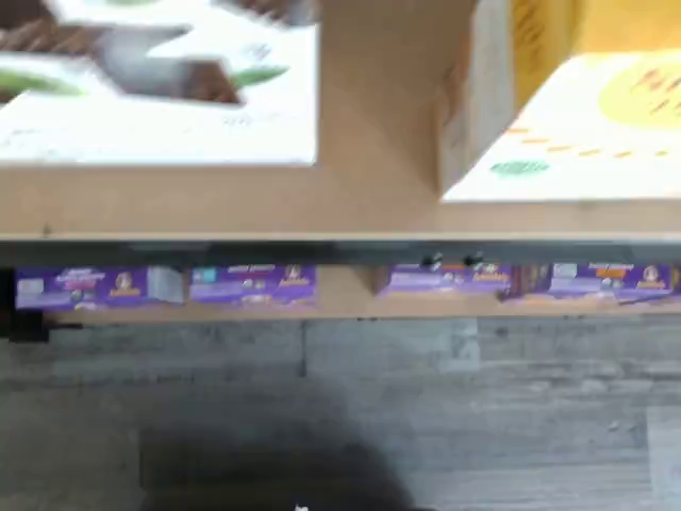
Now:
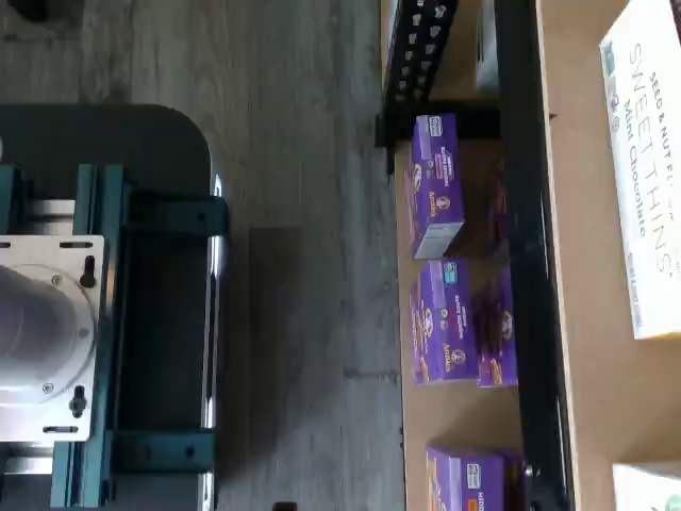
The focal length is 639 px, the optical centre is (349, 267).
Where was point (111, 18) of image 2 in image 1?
out of view
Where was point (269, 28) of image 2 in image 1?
out of view
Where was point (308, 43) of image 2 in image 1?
out of view
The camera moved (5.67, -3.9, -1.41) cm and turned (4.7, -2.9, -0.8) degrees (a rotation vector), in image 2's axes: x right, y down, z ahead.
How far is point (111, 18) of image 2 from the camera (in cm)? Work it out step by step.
Same point in image 1: out of view, so can't triangulate
Depth by eye ~ 120.7 cm
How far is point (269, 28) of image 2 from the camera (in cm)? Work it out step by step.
Same point in image 1: out of view, so can't triangulate
Depth by eye ~ 120.4 cm
